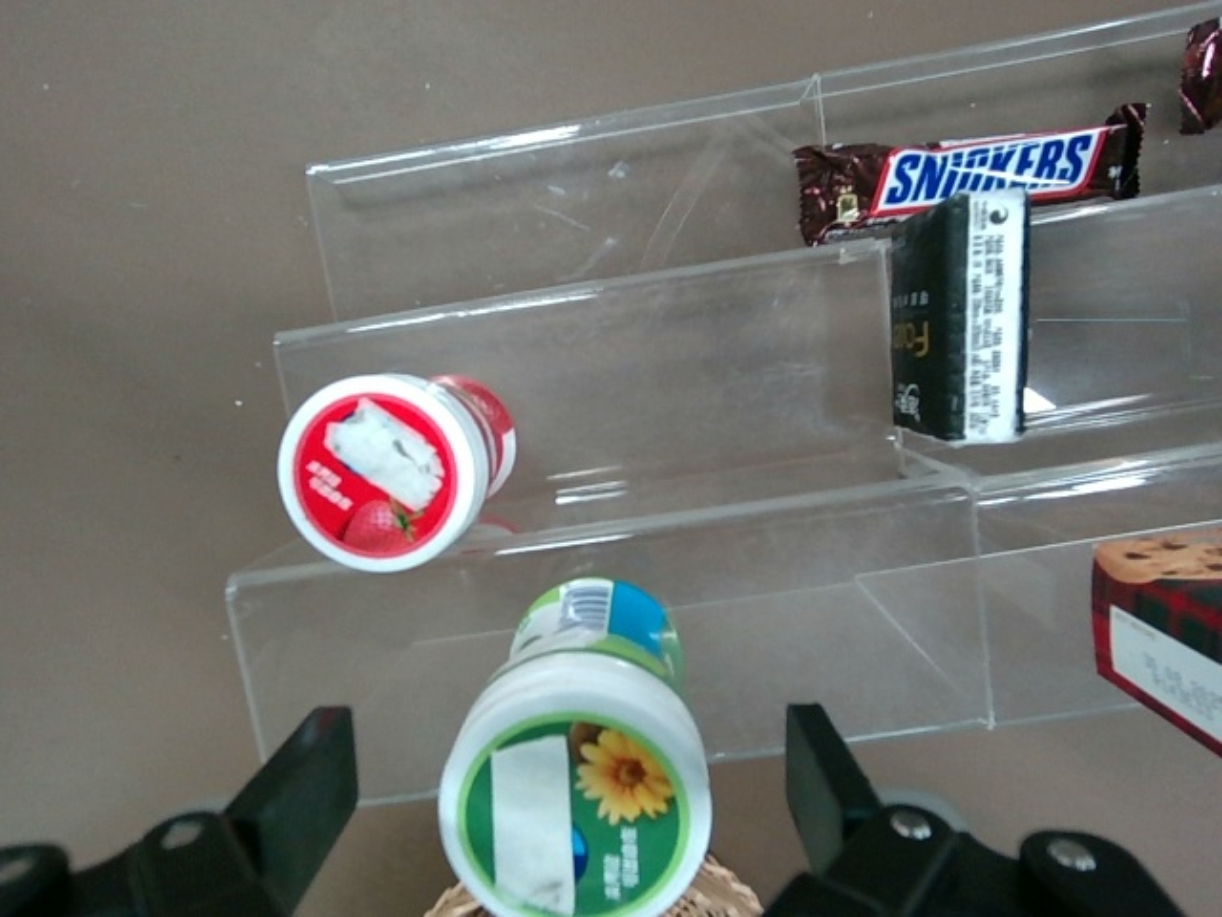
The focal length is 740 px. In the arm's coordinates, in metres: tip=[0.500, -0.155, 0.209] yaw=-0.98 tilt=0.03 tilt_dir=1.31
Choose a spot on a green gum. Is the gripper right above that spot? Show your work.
Green gum: pixel (577, 803)
Going straight down, the gripper lands at: (573, 712)
Gap right in the picture ~ 0.002 m
Gap up in the picture ~ -0.011 m
Picture right, in the arm's axes = (cos(yaw), sin(yaw)) = (cos(-0.98), sin(-0.98)) = (0.557, -0.830)
Picture up, in the arm's axes = (-sin(yaw), cos(yaw)) = (0.830, 0.557)
Move = gap right * picture right + gap up * picture up = 0.002 * (0.557, -0.830) + (-0.011) * (0.830, 0.557) = (-0.008, -0.008) m
Target = tip + move = (0.500, -0.155) + (-0.008, -0.008) = (0.492, -0.163) m
Length of the move = sqrt((-0.008)**2 + (-0.008)**2) = 0.011 m
Lined up (within 0.02 m)? 0.011 < 0.02, so yes
